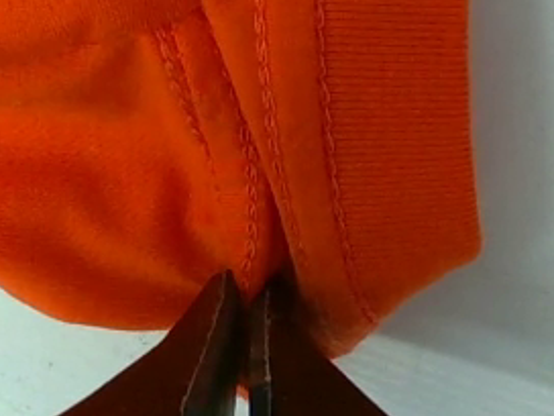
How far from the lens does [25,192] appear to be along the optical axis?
0.461ft

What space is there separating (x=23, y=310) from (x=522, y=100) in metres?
0.117

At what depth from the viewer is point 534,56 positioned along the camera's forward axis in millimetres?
115

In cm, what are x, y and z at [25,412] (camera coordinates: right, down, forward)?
(-6.2, 5.1, 19.7)

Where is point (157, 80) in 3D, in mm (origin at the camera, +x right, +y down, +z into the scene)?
(-19, -20, 127)

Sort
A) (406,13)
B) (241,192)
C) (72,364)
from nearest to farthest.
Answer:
(406,13), (241,192), (72,364)

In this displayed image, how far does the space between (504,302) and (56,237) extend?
0.080 meters

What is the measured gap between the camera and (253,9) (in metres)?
0.115

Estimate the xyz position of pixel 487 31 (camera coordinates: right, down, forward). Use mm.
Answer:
(31, -26, 115)

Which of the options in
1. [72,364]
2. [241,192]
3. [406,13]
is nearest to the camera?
[406,13]

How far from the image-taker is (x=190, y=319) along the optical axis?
0.387 feet

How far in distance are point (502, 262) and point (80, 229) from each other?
73mm

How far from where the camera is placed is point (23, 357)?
0.187 metres

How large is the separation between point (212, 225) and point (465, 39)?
5.2cm

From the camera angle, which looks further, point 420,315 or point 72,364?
point 72,364

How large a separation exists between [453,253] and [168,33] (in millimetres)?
57

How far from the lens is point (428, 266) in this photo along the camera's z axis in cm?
12.9

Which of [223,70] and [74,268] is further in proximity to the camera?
[74,268]

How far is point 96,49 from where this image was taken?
12.5 cm

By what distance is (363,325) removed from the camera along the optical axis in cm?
13.7

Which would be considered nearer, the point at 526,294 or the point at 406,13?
the point at 406,13

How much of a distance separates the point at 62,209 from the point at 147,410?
6.6 cm

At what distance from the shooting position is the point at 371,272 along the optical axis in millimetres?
130
